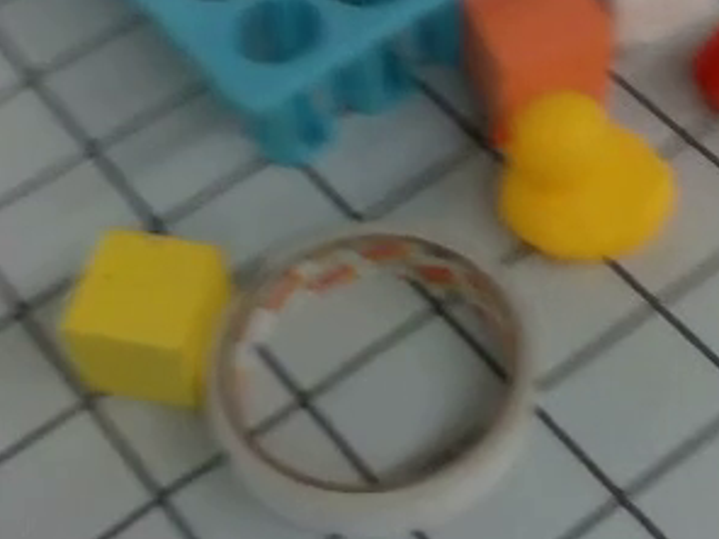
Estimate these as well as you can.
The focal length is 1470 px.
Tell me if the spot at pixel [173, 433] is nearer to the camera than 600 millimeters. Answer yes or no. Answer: yes
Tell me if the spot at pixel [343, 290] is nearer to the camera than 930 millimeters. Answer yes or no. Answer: yes
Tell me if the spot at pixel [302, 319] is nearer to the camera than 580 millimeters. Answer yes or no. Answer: yes
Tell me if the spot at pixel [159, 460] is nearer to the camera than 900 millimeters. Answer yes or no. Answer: yes
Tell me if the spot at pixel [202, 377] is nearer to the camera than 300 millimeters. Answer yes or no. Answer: no
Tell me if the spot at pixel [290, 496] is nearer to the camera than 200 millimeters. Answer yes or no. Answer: no
